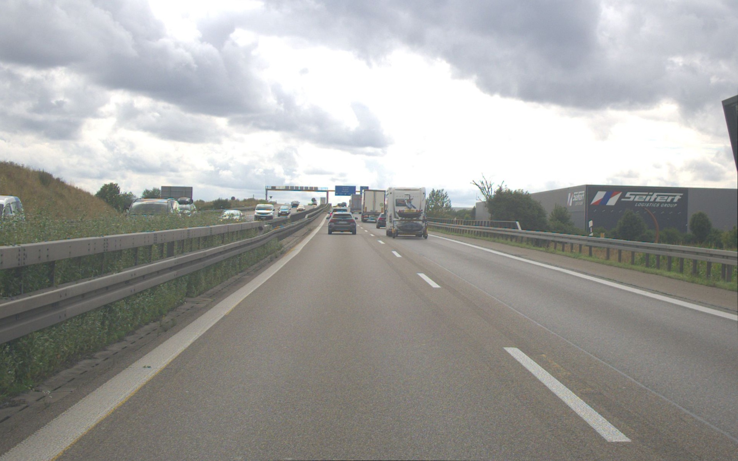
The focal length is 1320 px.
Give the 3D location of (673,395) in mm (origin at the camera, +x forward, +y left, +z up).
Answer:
(10846, -2527, -1392)

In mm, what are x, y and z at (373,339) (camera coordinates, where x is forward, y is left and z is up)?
(15734, -84, -1352)

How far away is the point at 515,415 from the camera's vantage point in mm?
9861

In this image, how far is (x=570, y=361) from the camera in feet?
44.8

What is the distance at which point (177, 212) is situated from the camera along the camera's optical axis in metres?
29.5

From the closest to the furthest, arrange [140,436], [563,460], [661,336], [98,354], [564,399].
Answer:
[563,460]
[140,436]
[564,399]
[98,354]
[661,336]

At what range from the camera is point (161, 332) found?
16.7 meters

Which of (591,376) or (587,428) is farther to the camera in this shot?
(591,376)

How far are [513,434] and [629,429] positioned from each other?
2.79 ft

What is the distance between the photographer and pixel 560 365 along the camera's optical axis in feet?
43.8

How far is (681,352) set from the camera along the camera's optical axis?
14991 mm

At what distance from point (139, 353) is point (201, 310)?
226 inches

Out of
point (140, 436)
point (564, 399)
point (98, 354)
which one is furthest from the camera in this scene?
point (98, 354)

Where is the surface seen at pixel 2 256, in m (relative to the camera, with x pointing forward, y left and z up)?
(10.72, 2.96, -0.25)

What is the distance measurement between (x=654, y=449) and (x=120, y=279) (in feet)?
25.2

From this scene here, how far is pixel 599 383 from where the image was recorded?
11.9 meters

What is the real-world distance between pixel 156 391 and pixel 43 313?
1212 mm

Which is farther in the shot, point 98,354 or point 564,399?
point 98,354

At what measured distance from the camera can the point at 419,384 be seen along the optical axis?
1183 cm

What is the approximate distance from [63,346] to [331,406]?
9.61 ft

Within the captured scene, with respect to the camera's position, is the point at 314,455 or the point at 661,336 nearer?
the point at 314,455

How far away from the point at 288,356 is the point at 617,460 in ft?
20.0

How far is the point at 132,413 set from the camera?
9.98 meters
